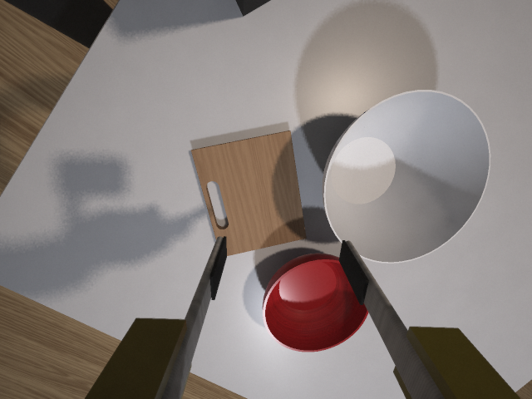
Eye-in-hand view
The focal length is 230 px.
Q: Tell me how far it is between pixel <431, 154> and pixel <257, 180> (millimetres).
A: 194
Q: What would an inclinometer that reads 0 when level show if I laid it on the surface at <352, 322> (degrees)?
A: 80
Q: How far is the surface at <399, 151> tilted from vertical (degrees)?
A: 32
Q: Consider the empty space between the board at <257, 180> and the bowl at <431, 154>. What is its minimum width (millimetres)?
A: 33
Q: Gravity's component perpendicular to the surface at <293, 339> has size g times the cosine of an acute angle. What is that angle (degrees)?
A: 78
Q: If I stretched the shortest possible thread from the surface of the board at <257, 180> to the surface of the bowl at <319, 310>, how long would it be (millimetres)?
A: 19
